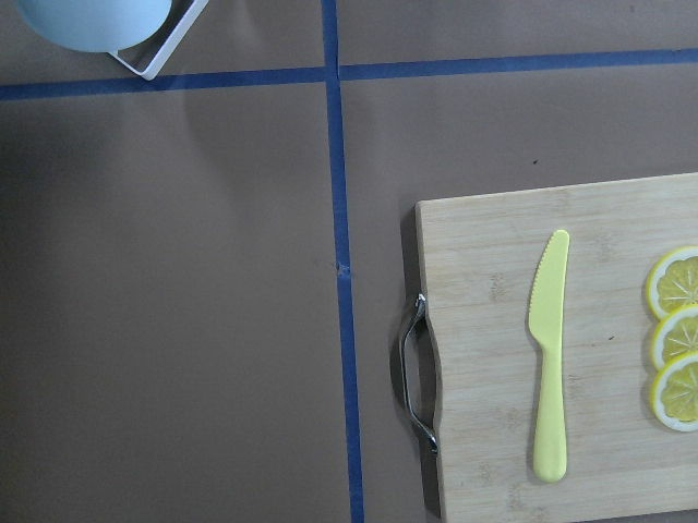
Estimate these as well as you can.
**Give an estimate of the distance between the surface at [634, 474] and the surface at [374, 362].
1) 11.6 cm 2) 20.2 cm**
2

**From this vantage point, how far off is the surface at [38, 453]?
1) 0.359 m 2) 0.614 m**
1

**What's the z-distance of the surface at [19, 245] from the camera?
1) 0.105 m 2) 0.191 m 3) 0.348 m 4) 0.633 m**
3

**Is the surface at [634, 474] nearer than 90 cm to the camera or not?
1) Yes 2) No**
1

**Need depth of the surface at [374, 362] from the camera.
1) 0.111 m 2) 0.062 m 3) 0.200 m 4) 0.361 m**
4

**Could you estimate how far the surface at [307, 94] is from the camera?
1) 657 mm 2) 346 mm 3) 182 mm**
2

